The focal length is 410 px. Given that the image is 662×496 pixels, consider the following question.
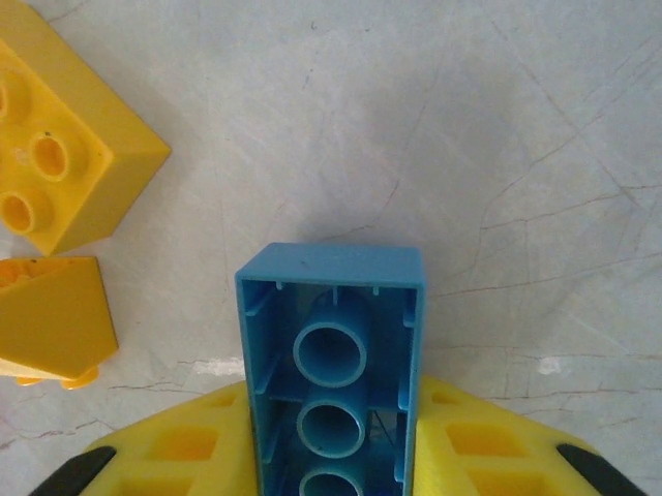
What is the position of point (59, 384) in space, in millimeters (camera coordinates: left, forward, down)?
(84, 127, 43)

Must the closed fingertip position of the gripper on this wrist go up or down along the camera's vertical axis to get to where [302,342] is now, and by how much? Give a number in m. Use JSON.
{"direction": "up", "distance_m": 0.018}

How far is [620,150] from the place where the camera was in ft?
0.243

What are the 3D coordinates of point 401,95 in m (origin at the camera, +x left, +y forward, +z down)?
(-0.015, 0.080, -0.031)

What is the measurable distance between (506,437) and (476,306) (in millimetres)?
30

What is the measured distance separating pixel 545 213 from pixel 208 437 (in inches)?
2.97

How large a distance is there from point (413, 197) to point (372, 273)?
0.083 ft

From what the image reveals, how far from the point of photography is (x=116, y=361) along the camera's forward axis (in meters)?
0.118

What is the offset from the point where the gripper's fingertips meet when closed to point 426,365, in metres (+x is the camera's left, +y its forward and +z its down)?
(-0.022, 0.002, -0.008)

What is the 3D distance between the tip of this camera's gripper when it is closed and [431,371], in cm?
2.4

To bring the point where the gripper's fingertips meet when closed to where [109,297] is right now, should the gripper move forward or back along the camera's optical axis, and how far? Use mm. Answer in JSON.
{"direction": "forward", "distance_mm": 20}

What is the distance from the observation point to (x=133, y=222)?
0.104 metres

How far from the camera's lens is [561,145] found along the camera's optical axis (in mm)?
76

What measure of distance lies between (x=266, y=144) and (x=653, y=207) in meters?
0.077

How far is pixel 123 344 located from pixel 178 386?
0.066 feet

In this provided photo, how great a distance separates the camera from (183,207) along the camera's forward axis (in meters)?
0.099

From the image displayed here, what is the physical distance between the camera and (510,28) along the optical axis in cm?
7.3

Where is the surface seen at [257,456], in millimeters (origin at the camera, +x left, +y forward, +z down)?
(10, 61, 31)

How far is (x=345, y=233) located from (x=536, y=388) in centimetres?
5.5

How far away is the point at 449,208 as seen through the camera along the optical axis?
8.4 centimetres

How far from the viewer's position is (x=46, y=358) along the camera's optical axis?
9.4 cm

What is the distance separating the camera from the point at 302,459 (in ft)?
0.289

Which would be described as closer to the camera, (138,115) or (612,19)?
(612,19)

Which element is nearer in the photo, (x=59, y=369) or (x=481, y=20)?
(x=481, y=20)
